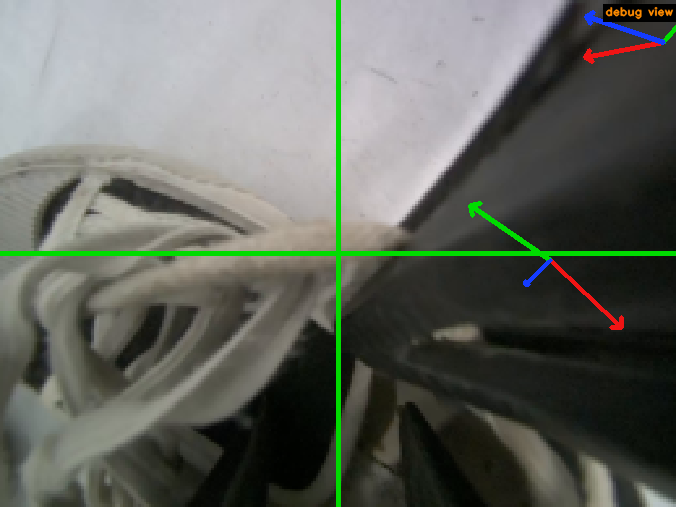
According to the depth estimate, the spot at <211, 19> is 128 millimetres from the camera.
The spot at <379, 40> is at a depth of 127 millimetres.
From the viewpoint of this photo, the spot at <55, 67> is 127 millimetres away.
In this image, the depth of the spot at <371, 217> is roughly 124 millimetres.
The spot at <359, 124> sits 125 millimetres from the camera.
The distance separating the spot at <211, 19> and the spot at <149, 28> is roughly 29 millimetres.
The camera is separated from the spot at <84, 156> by 79 millimetres.
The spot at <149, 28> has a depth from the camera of 128 millimetres.
